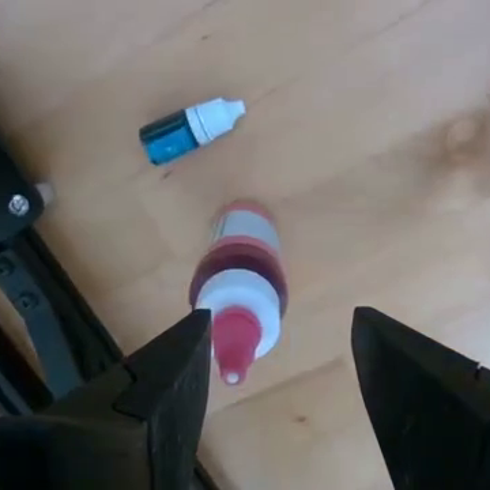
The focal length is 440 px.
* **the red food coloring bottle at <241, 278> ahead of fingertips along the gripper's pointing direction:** 0.04 meters
